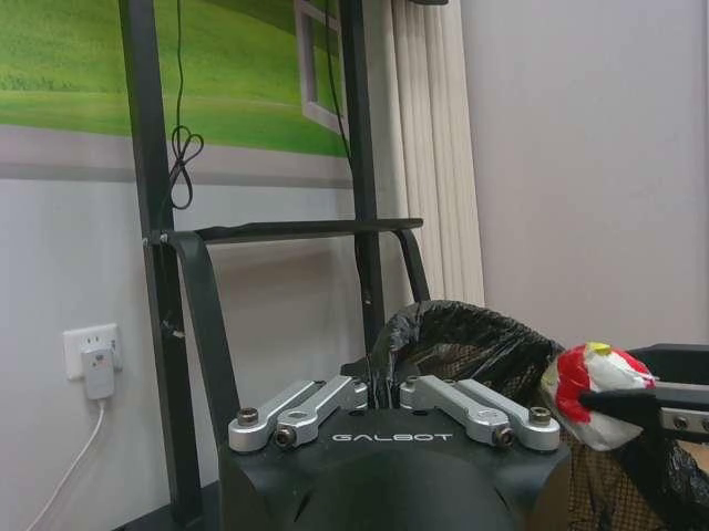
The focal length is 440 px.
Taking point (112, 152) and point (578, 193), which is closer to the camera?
point (112, 152)

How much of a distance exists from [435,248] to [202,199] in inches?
25.13

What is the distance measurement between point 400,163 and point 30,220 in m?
0.799

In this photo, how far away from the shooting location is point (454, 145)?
129.1cm

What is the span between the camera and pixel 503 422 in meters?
0.125

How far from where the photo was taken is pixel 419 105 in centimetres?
118.1

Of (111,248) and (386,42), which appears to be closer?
(111,248)

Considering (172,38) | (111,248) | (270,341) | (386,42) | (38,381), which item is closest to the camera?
(38,381)

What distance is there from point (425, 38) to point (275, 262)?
76.1 cm

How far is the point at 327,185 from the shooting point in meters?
1.146

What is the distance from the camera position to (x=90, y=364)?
2.412 feet

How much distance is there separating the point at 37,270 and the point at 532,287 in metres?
1.220

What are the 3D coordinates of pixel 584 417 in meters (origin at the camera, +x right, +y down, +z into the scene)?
(0.152, 0.097, 0.288)

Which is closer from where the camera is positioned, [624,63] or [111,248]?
[111,248]

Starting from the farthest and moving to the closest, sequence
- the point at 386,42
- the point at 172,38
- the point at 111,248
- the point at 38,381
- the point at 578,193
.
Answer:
the point at 578,193, the point at 386,42, the point at 172,38, the point at 111,248, the point at 38,381

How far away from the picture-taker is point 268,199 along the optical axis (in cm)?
102.2

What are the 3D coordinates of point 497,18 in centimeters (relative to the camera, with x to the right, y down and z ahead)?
(42.3, -75.7, 128.7)

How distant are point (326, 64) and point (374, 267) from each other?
54.9cm

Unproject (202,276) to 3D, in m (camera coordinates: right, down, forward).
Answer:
(-0.223, 0.006, 0.635)

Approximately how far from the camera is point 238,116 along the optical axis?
966mm

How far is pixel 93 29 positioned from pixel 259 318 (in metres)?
0.635

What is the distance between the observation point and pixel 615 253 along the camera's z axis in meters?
1.159

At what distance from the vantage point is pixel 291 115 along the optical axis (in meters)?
1.067
